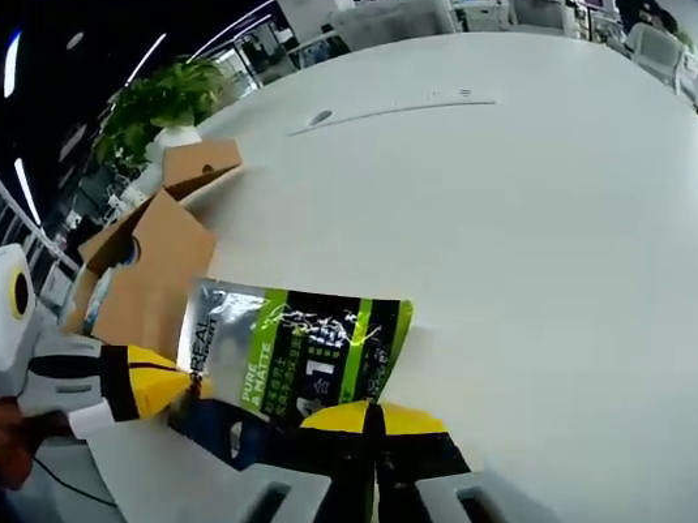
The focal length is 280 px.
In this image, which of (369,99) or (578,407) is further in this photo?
(369,99)

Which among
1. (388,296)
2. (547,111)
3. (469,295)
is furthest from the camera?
(547,111)

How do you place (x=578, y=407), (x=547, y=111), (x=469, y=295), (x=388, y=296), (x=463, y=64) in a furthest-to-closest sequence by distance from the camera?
(x=463, y=64) → (x=547, y=111) → (x=388, y=296) → (x=469, y=295) → (x=578, y=407)

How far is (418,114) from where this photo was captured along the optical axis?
28.1cm

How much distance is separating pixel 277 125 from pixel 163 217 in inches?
12.43

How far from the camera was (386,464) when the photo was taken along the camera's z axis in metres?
0.062

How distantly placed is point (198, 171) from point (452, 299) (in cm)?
28.0

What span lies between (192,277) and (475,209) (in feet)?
0.819

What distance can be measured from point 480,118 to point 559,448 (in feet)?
0.947

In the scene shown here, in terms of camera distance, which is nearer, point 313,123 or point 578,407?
point 578,407

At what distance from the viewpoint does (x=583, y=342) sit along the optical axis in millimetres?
95

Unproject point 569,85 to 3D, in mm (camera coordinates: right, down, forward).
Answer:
(294, -253, 228)

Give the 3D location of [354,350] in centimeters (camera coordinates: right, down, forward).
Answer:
(0.2, 4.2, 12.6)

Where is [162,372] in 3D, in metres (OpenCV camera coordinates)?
(-0.120, 0.067, 0.135)

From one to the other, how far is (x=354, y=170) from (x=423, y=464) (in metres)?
0.241

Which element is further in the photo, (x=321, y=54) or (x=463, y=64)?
(x=321, y=54)

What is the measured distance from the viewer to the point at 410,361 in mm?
131

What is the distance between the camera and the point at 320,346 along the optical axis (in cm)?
13.2

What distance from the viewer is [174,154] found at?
0.225 metres

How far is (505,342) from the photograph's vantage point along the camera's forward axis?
0.116m

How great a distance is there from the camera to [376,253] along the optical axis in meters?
0.182

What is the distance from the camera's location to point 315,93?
504 mm

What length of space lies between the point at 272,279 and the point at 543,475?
0.706 ft
